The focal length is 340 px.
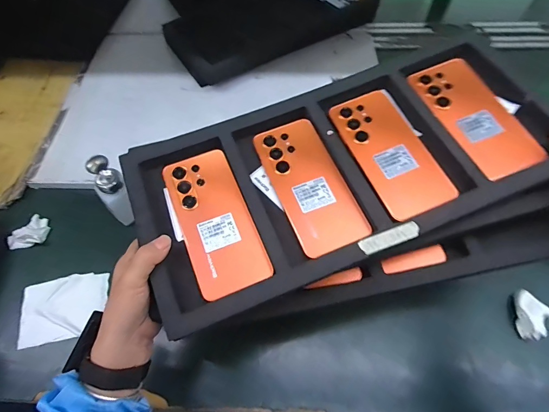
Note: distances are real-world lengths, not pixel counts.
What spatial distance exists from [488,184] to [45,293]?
0.617 m

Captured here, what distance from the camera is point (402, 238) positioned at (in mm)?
354

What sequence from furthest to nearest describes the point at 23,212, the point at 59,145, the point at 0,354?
the point at 59,145 > the point at 23,212 > the point at 0,354

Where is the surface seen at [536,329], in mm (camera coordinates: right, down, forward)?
(371, 177, 508)

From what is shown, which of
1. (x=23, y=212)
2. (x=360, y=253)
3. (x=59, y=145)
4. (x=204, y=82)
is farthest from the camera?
(x=204, y=82)

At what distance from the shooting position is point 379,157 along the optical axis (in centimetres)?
40.8

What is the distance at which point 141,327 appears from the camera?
342mm

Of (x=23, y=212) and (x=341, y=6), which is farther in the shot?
(x=341, y=6)

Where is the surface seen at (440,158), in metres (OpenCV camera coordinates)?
(0.192, -0.056, 0.411)

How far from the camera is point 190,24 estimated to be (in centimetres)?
77.8

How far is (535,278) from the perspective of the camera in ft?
1.792

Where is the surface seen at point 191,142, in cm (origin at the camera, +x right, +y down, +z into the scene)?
(-10.2, -7.7, 41.0)

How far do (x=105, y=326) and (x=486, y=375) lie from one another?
51.4 centimetres

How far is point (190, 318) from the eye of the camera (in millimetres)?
324

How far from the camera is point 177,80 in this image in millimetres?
749

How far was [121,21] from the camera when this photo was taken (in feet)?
2.917

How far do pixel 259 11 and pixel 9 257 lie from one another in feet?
2.395

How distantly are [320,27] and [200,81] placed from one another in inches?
12.50

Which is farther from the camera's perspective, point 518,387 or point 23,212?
point 23,212

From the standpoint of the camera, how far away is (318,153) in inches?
16.28

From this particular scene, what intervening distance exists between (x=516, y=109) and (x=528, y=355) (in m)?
0.346

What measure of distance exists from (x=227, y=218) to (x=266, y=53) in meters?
0.539

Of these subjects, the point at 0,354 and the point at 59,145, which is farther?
the point at 59,145
